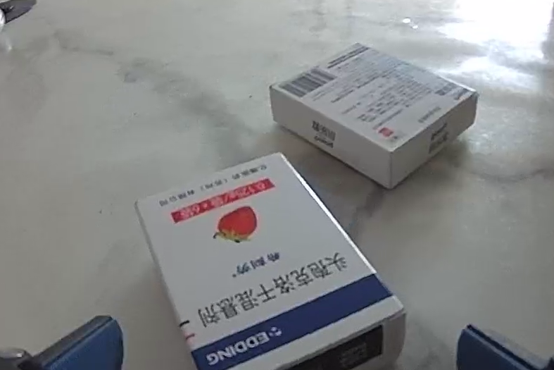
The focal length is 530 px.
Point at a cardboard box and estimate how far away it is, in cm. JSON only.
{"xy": [284, 313], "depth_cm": 14.1}
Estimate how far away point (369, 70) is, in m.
0.264
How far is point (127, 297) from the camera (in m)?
0.192
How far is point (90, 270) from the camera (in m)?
0.204
